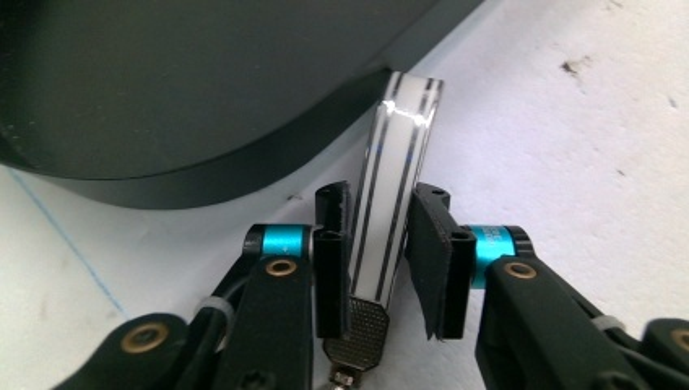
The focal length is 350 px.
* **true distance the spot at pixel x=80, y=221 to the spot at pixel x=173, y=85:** 56 mm.
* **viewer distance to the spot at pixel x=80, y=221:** 115 mm.
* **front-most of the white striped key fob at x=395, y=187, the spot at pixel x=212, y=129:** The white striped key fob at x=395, y=187.
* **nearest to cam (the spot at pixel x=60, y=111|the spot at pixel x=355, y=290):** The spot at pixel x=355, y=290.
